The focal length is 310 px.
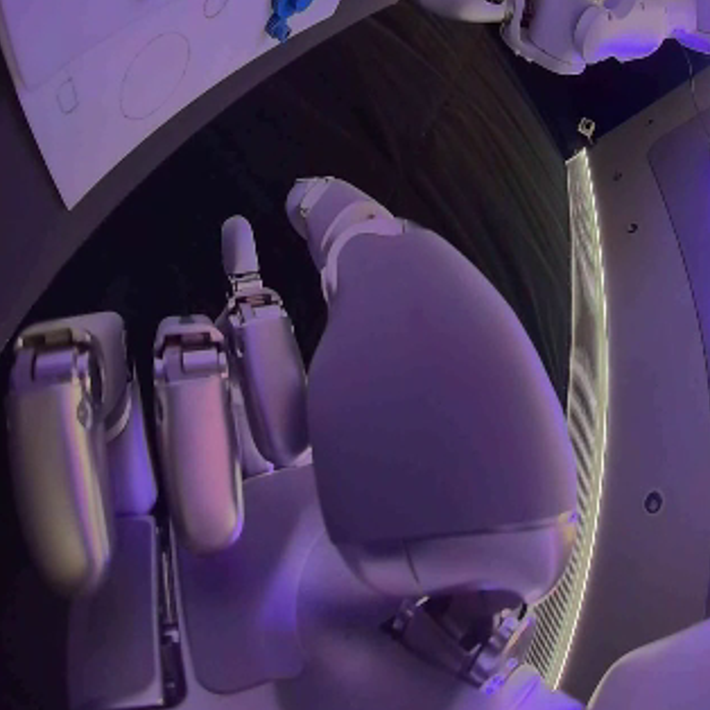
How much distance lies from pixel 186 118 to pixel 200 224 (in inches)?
3.96

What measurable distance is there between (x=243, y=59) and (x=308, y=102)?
7.58 inches

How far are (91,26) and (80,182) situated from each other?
11.0cm

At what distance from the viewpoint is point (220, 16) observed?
153 mm

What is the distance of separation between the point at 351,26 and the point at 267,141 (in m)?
0.313

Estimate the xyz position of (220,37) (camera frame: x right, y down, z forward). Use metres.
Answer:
(-0.108, -0.206, 0.174)

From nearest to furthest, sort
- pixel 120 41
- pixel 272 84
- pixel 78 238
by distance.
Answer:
pixel 120 41
pixel 78 238
pixel 272 84

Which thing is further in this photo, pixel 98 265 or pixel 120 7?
pixel 98 265

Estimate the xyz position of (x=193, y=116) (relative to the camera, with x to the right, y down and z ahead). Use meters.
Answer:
(-0.174, -0.202, 0.253)

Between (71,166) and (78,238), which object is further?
(78,238)

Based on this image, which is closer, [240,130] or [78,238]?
[78,238]

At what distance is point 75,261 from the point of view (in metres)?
0.208

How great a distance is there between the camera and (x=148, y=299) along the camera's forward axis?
27.4 cm

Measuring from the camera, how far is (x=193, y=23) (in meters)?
0.135

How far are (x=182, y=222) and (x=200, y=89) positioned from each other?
126 millimetres

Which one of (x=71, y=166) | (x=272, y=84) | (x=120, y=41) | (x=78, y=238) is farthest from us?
(x=272, y=84)

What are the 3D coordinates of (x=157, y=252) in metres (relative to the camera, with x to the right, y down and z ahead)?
(-0.214, -0.083, 0.275)

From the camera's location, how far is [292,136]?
391mm

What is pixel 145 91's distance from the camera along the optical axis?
0.487ft

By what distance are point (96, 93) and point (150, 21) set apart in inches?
1.91

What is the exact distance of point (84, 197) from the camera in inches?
6.93

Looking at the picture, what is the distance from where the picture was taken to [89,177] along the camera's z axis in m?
0.155

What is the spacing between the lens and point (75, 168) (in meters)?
0.134
